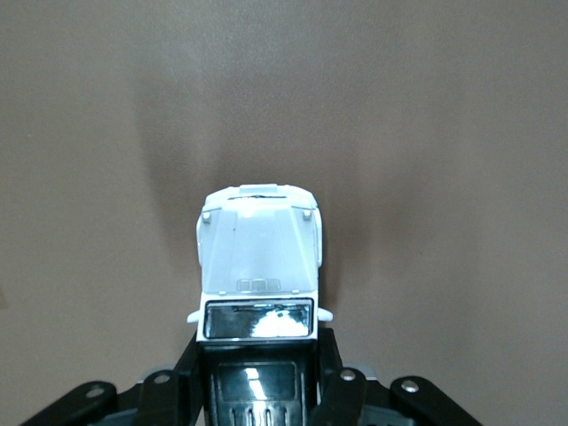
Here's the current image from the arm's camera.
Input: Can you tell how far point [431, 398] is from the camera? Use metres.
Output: 0.101 metres
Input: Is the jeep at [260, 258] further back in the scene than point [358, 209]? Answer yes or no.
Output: No
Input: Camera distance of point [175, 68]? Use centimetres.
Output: 14.8 centimetres
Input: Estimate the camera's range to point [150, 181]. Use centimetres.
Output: 15.8 centimetres
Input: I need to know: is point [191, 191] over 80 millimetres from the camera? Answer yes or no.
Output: Yes
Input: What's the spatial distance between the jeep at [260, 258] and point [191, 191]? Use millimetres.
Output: 51 millimetres
